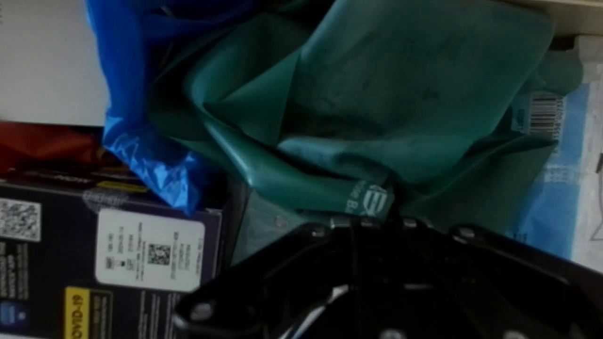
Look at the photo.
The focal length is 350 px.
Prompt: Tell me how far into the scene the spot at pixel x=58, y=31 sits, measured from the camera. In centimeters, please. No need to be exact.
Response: 18cm

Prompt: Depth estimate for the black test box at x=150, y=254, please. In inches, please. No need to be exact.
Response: 6in

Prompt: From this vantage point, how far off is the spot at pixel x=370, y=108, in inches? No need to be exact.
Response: 6in

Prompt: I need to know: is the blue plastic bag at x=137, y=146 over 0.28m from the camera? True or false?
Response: false

